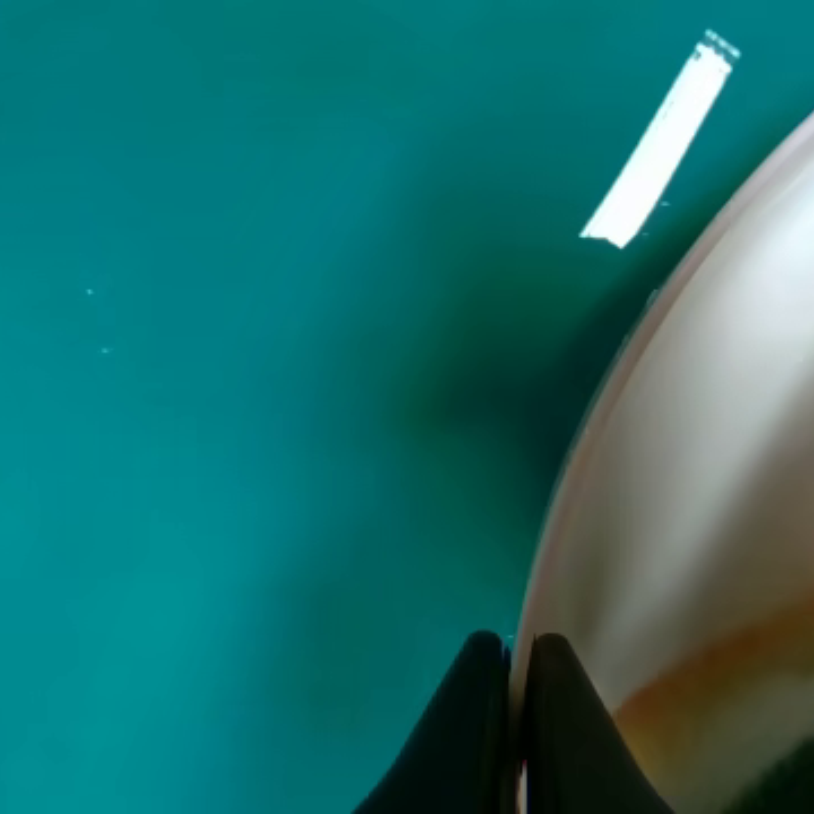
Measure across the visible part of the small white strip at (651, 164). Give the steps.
True size ≈ 4.0 cm
Edge pixels: (606, 239), (726, 42)
Size in pixels = √((726 - 606)² + (239 - 42)²) = 231 px
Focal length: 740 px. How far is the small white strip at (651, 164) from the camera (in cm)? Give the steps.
Distance = focal length · true size / size in pixels = 740 · 4.0 / 231 = 12.8 cm
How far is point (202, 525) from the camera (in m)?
0.15
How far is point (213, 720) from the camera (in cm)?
15.5
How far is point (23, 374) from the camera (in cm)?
14.5
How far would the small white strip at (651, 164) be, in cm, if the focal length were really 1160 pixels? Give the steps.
Distance = focal length · true size / size in pixels = 1160 · 4.0 / 231 = 20.1 cm
